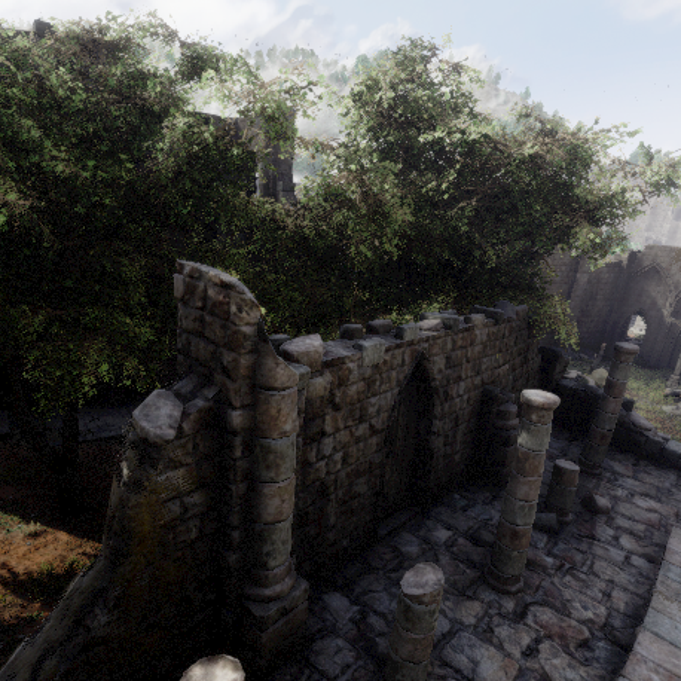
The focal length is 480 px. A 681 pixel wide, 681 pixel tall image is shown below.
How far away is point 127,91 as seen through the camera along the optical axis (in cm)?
939

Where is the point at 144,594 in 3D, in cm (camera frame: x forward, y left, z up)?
(562, 245, -318)

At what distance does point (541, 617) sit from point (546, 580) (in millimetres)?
1137

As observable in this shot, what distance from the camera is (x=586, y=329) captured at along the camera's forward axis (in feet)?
141

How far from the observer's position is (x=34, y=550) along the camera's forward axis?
10.2m

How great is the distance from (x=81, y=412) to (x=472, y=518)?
14.8m

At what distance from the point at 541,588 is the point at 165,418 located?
8.22 m

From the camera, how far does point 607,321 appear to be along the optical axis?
43.3m

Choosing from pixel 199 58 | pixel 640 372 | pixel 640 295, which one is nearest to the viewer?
pixel 199 58

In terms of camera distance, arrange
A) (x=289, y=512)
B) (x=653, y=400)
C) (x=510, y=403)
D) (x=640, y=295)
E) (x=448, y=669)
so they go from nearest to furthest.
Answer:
1. (x=289, y=512)
2. (x=448, y=669)
3. (x=510, y=403)
4. (x=653, y=400)
5. (x=640, y=295)

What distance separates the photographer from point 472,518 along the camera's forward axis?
1158cm

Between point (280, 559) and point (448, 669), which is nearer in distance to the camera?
point (280, 559)

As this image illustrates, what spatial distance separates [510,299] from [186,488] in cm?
1127

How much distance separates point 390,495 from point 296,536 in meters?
3.39

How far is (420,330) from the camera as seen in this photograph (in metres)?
10.2

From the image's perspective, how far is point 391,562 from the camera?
31.6 feet

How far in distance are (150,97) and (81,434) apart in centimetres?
1194

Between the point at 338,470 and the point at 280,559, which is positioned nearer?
the point at 280,559

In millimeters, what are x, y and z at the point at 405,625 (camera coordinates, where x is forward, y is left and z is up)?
(6267, -864, -3869)

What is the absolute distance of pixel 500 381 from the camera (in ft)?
45.2

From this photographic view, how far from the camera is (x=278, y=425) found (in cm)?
599

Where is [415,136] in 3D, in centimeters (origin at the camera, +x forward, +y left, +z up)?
(1295, -191, 529)

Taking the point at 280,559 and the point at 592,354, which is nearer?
the point at 280,559
